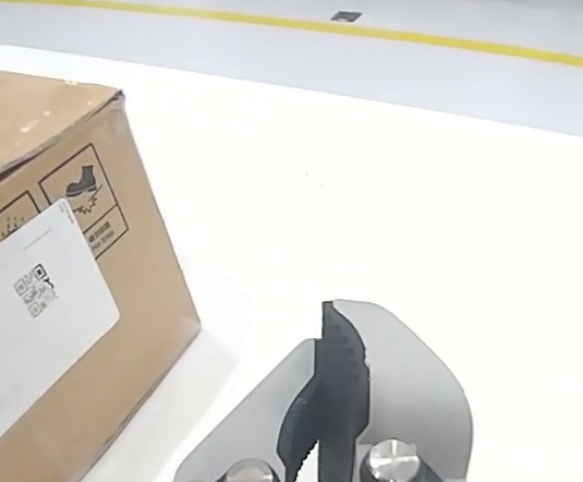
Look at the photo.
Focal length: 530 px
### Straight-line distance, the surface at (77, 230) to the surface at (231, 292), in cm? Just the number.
15.7

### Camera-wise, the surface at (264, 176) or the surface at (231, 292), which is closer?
surface at (231, 292)

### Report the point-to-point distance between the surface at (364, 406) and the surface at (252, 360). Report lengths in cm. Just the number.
24.5

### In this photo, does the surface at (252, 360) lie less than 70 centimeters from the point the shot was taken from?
yes

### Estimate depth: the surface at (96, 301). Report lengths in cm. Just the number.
25.6

